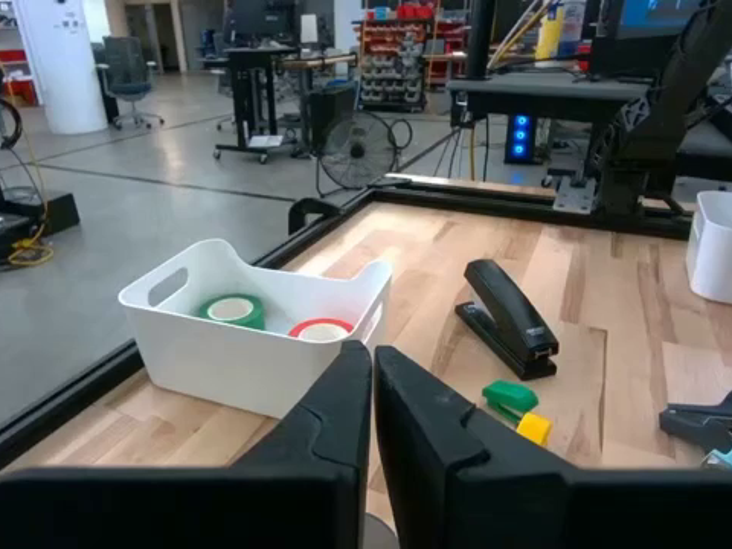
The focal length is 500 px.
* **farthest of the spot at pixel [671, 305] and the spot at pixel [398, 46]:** spot at pixel [398, 46]
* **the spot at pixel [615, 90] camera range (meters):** 0.955
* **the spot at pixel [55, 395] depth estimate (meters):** 0.362
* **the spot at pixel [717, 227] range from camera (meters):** 0.501
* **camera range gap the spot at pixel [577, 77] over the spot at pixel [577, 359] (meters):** 0.674
